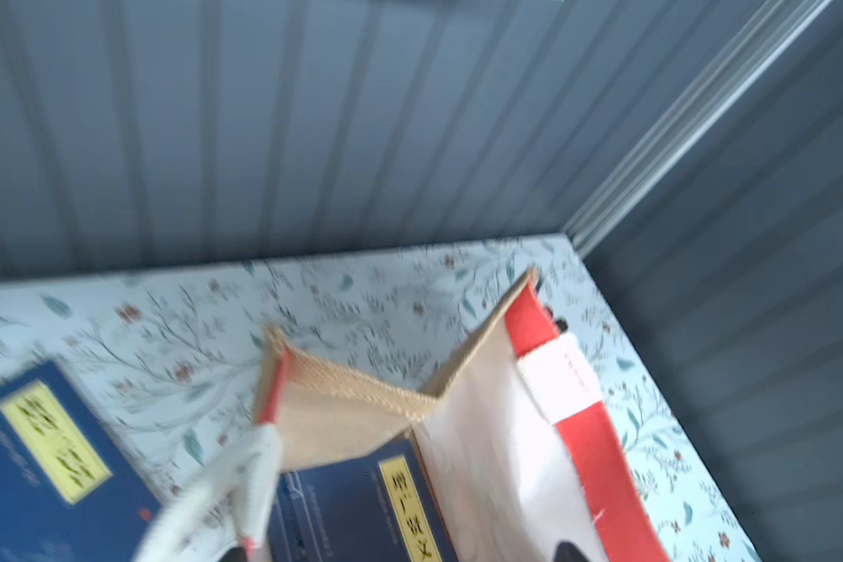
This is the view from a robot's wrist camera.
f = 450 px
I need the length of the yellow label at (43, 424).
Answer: 96 millimeters
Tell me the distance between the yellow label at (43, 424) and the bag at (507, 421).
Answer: 349 millimeters
